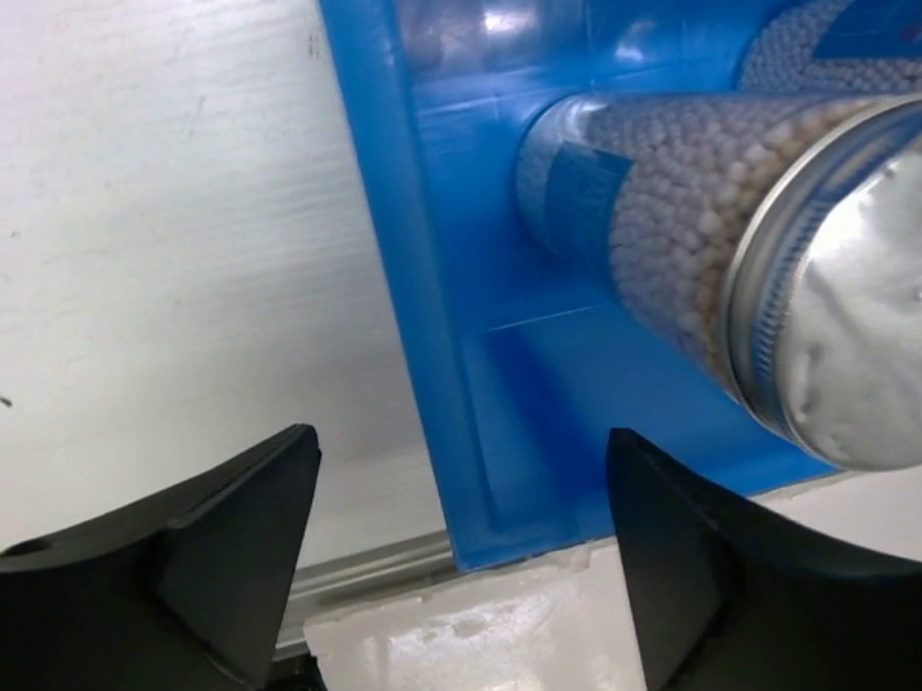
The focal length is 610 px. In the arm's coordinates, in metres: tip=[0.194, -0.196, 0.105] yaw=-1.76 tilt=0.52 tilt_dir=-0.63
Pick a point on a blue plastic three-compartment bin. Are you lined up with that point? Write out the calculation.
Blue plastic three-compartment bin: at (528, 362)
Spot straight below the gripper: (459, 440)
Gap right in the picture ~ 0.041 m
Gap up in the picture ~ -0.014 m, after correcting for the viewing angle (in raw pixels, the point is above the landing spot)
Picture right, in the arm's axes = (cos(yaw), sin(yaw)) = (cos(-1.76), sin(-1.76)) = (-0.188, -0.982)
Picture up, in the arm's axes = (-sin(yaw), cos(yaw)) = (0.982, -0.188)
Move = gap right * picture right + gap up * picture up = 0.041 * (-0.188, -0.982) + (-0.014) * (0.982, -0.188) = (-0.021, -0.038) m
New position = tip + move = (0.194, -0.196) + (-0.021, -0.038) = (0.173, -0.234) m
Distance to move = sqrt((-0.021)**2 + (-0.038)**2) = 0.043 m
Lined up (within 0.02 m)? 0.043 >= 0.02, so no
